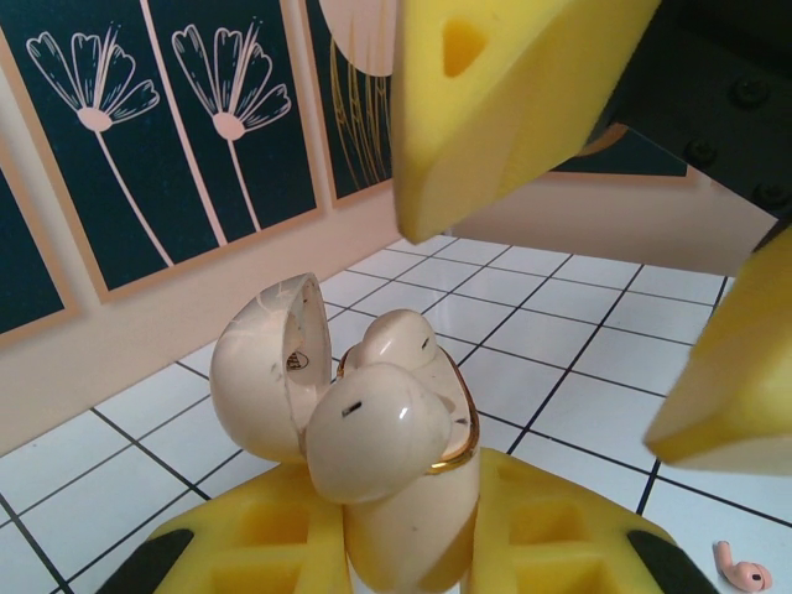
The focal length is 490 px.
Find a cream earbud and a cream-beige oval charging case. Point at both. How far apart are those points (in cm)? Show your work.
Cream earbud: pixel (378, 430), depth ≈ 6.5 cm
Cream-beige oval charging case: pixel (270, 371), depth ≈ 8.0 cm
Difference in the image plane ≈ 1.9 cm
Depth difference = 8.0 - 6.5 = 1.5 cm
Distance = sqrt(difference in the image plane^2 + depth difference^2) = sqrt(1.9^2 + 1.5^2) = 2.4 cm
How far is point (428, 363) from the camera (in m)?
0.086
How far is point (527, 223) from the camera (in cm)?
83.9
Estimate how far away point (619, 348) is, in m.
0.509
